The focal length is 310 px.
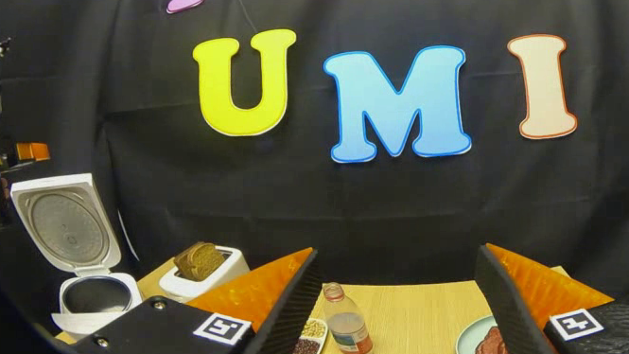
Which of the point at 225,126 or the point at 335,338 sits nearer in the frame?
the point at 335,338

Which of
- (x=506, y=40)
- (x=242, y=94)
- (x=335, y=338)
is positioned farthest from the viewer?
(x=242, y=94)

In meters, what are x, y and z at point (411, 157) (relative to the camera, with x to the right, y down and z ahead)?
(0.228, -0.049, 0.690)

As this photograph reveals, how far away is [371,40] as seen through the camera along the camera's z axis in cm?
66.3

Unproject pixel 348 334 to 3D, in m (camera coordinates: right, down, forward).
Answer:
(0.033, 0.291, 0.432)

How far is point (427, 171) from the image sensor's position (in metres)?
0.685

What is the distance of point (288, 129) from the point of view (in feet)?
2.513

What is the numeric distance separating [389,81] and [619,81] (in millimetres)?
640

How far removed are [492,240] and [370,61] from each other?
0.602 meters

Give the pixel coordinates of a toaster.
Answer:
[203,288]

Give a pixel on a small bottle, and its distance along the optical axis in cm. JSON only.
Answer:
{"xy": [348, 330], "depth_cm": 43.1}

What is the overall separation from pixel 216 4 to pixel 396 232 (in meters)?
0.899

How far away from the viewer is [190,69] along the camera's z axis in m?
0.809

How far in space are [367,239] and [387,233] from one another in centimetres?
5.6

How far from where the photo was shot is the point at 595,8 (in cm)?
42.5

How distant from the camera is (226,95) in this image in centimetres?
78.9

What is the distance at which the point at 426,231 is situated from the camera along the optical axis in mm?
716

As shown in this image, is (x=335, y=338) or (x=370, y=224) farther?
(x=370, y=224)

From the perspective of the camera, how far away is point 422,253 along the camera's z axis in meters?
0.731

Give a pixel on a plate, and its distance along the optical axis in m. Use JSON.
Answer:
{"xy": [468, 341], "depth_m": 0.437}
